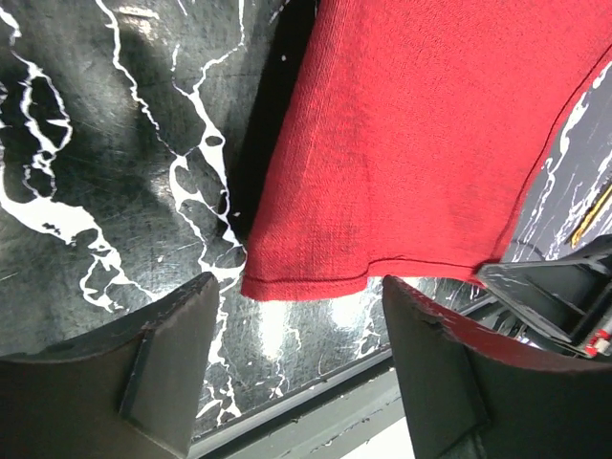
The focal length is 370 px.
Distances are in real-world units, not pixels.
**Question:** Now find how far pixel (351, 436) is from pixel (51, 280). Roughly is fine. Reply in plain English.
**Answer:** The segment joining pixel (51, 280) and pixel (351, 436) has a length of 34 cm.

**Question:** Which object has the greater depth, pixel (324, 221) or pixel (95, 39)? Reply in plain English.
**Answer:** Seen from the camera, of pixel (324, 221) and pixel (95, 39) the further one is pixel (324, 221).

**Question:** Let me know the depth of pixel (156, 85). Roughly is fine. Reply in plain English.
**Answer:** Measured from the camera, pixel (156, 85) is 13 cm away.

